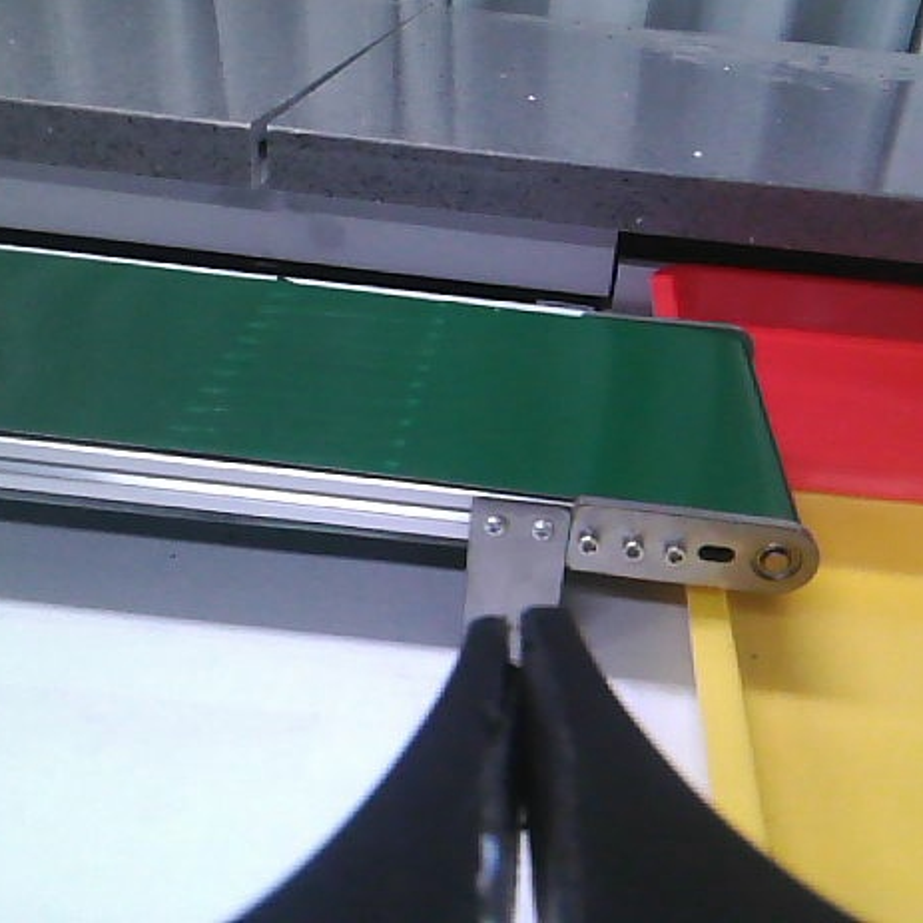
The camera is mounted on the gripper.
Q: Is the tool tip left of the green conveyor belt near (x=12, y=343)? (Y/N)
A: N
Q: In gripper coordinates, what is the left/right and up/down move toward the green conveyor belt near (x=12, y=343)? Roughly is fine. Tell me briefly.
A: You'd move 20 cm to the left and 4 cm down.
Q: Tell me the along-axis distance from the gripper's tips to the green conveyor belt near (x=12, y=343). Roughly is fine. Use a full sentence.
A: In the gripper's forward direction, the gap from the tips to the green conveyor belt near (x=12, y=343) measures 27 cm.
